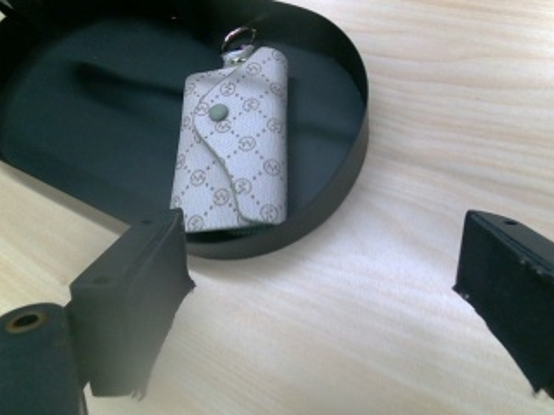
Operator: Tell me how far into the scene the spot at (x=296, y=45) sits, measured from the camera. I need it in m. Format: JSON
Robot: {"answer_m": 0.238}
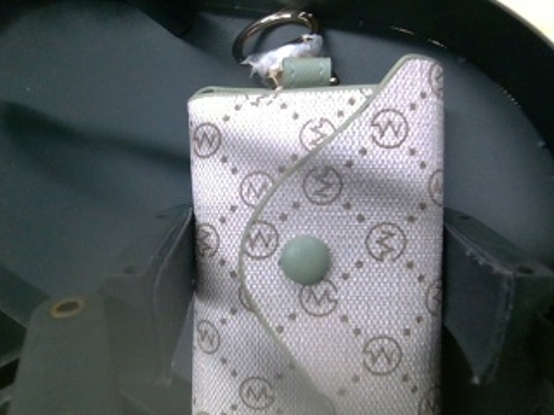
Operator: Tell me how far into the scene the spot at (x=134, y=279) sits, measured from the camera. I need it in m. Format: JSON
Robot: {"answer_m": 0.065}
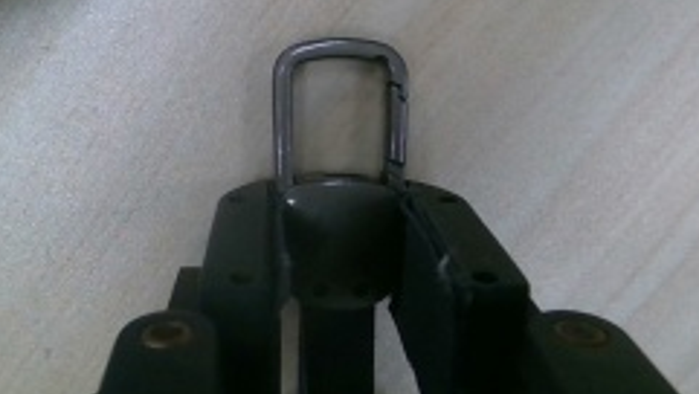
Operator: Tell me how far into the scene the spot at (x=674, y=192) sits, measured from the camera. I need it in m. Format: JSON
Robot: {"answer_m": 0.118}
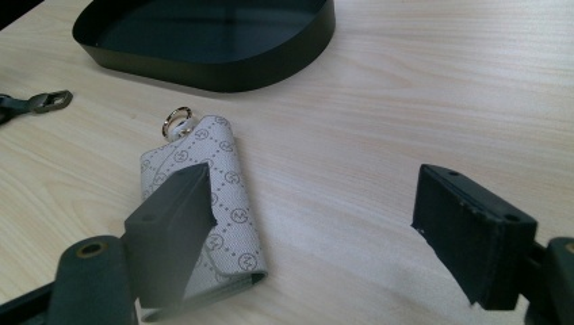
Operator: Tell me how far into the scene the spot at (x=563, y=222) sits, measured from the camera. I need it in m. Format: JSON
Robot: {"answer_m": 0.132}
